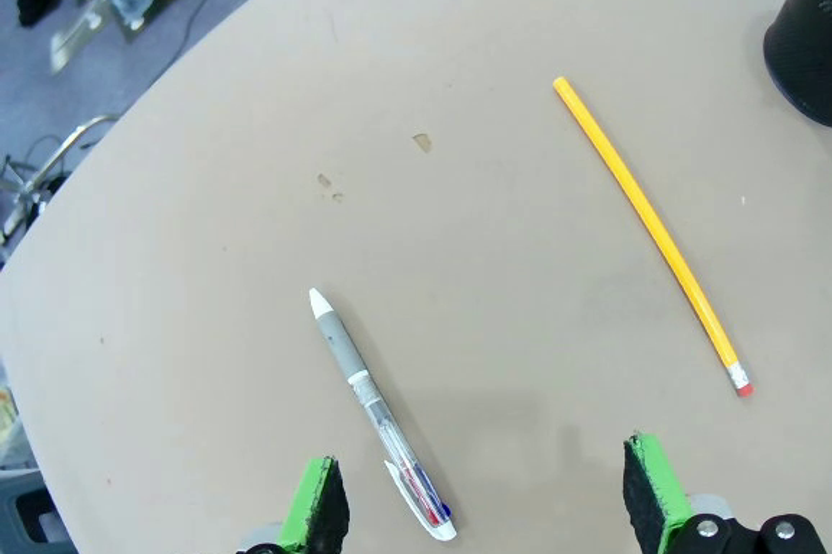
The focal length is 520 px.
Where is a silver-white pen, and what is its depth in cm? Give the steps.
Pixel: (382, 415)
Opposite edges: (309, 300), (446, 539)
Size in the image = sqrt((446 - 309)^2 + (539 - 300)^2) = 275 px
Actual size: about 13.9 cm
Distance = focal length * actual size / size in the image = 520 * 13.9 / 275 = 26.3 cm
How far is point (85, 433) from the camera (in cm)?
29.0
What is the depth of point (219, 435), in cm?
27.1
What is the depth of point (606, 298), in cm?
24.5
